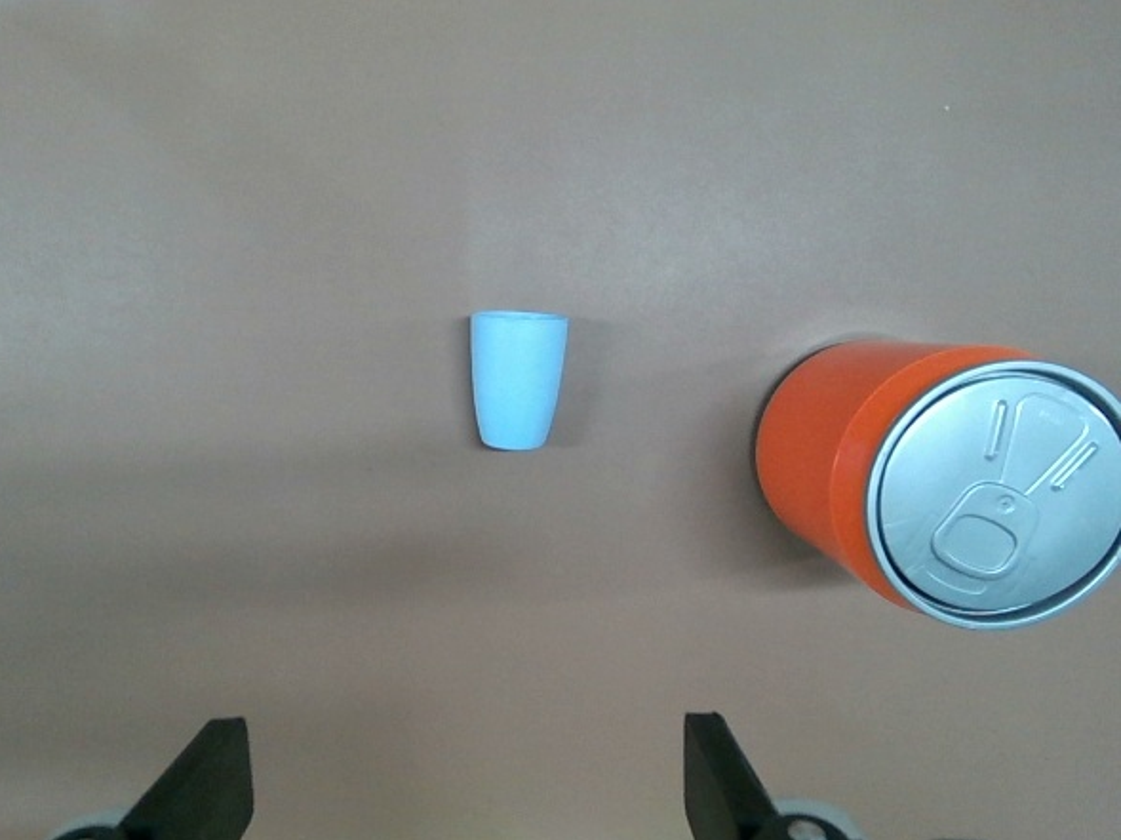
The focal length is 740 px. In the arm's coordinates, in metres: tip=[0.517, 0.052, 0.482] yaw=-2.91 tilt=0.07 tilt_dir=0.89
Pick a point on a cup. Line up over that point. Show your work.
Cup: pixel (931, 486)
Spot straight below the gripper: (527, 444)
Error right in the image ≈ 0.252 m
Error up in the image ≈ -0.006 m
Image right, in the arm's axes = (cos(yaw), sin(yaw)) = (cos(-2.91), sin(-2.91)) = (-0.973, -0.230)
Image up, in the arm's axes = (-sin(yaw), cos(yaw)) = (0.230, -0.973)
Move = error right × image right + error up × image up = 0.252 × (-0.973, -0.230) + (-0.006) × (0.230, -0.973) = (-0.247, -0.052) m
New position = tip + move = (0.517, 0.052) + (-0.247, -0.052) = (0.270, 0.000) m
Distance to move = √((-0.247)² + (-0.052)²) = 0.252 m
Already lined up (within 0.02 m)? 0.252 ≥ 0.02, so no
